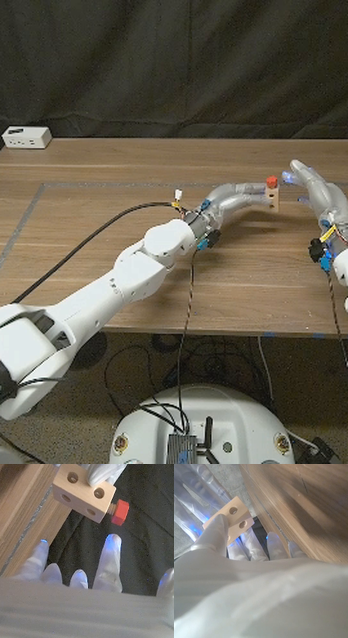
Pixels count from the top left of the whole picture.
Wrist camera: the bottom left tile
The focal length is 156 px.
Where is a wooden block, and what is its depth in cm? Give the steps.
Location: (85, 490)
Edge pixels: (55, 475), (108, 507)
Size in pixels = sqrt((108 - 55)^2 + (507 - 475)^2) = 62 px
Actual size ≈ 5.8 cm
Depth = focal length * actual size / size in pixels = 156 * 5.8 / 62 = 14.6 cm
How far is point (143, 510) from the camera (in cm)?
63.7
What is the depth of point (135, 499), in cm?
63.4
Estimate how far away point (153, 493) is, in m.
0.634
